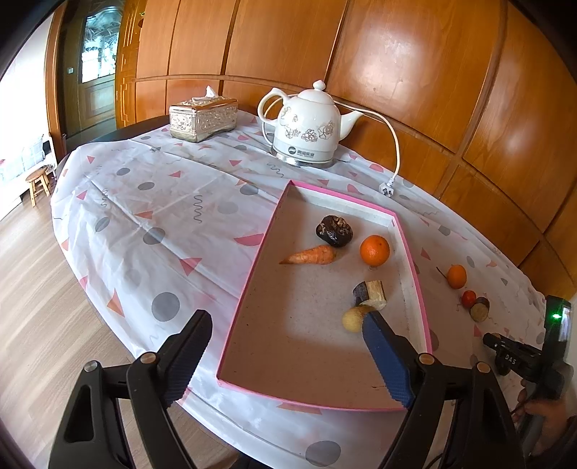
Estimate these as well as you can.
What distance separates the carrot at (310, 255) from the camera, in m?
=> 0.247
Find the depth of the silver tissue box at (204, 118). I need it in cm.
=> 45.4
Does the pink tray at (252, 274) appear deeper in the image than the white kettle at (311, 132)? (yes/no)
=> No.
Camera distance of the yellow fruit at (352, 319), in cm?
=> 19.1
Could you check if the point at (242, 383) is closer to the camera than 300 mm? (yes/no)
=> Yes.
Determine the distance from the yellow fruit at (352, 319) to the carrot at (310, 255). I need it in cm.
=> 8.7
